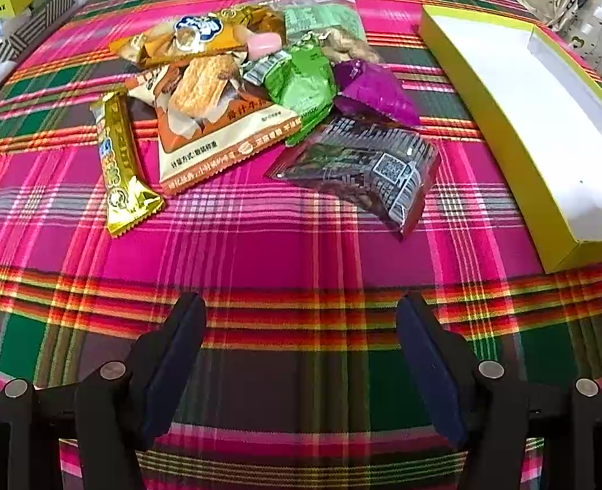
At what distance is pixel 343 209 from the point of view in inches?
7.59

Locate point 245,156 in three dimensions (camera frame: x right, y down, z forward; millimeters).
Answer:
(-32, -51, 198)

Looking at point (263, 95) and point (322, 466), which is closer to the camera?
point (322, 466)

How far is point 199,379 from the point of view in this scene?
0.147m

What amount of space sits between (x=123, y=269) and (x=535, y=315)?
221 mm

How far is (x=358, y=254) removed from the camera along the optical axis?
17.9 centimetres

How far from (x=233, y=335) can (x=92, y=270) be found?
0.295 feet

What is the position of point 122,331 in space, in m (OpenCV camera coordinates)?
(-0.088, 0.044, 0.157)

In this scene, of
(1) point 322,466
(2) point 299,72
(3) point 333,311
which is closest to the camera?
(1) point 322,466

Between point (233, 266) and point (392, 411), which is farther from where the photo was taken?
point (233, 266)

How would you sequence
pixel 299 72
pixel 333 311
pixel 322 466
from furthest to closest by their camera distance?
1. pixel 299 72
2. pixel 333 311
3. pixel 322 466

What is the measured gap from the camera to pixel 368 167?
0.566 feet

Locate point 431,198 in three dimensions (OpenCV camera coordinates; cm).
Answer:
(7.6, -2.6, 19.6)

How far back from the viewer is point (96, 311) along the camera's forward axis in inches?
6.37

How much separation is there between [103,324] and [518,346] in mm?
208

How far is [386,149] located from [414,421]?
0.440ft

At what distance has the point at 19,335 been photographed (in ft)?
0.495

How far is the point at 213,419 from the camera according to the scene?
0.138m

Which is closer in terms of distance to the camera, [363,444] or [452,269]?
[363,444]

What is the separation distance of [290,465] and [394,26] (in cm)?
39.0

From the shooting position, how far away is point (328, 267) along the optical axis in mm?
175

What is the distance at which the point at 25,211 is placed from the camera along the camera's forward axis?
7.68 inches

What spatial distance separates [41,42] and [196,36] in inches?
17.65
